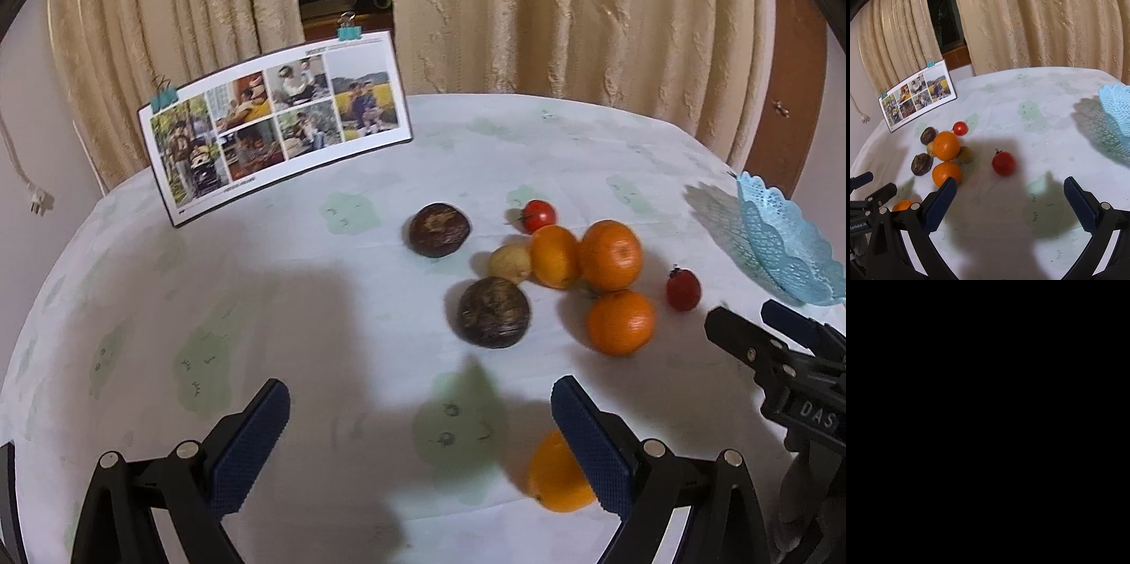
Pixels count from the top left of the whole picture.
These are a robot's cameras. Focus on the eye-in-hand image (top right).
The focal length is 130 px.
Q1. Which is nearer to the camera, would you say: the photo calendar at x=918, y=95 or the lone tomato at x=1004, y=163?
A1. the lone tomato

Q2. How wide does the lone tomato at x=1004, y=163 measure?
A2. 0.029 m

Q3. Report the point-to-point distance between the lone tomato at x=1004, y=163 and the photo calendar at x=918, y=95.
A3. 0.386 m

